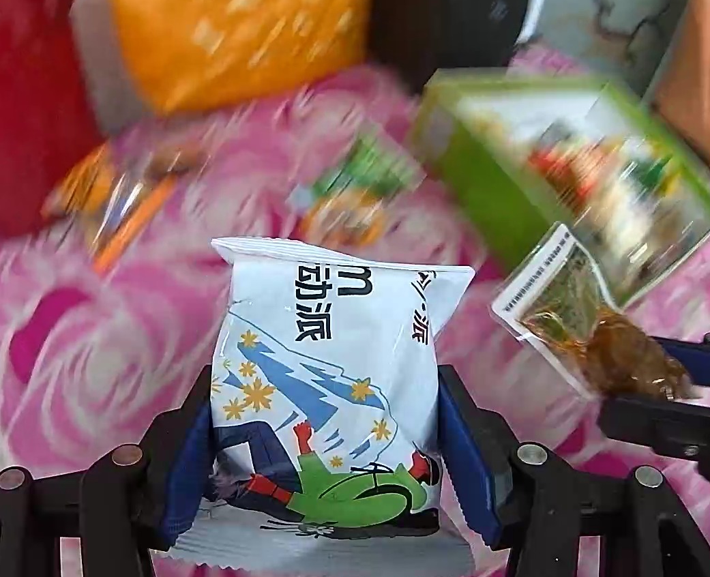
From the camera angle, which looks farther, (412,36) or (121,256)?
(412,36)

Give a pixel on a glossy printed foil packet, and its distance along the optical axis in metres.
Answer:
(331, 385), 0.096 metres

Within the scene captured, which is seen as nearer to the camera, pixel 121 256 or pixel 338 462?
pixel 338 462

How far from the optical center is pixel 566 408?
9.12 inches

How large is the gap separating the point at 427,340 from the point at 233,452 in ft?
0.183

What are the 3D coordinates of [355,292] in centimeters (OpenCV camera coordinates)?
(0.0, 0.1, 10.5)

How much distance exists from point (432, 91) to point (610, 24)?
74.9 cm

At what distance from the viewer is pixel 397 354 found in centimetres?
10.2

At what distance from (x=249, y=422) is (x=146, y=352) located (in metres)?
0.147

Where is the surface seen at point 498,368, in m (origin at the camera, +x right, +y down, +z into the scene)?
(0.088, 0.049, 0.242)

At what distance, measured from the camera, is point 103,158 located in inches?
9.36

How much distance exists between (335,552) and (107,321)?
195 millimetres

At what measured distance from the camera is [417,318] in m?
0.107

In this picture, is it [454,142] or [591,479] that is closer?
[591,479]

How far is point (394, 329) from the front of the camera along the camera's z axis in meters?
0.104

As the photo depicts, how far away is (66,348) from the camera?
198 millimetres

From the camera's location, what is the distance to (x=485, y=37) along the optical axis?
0.327m

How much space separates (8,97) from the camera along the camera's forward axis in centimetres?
18.0
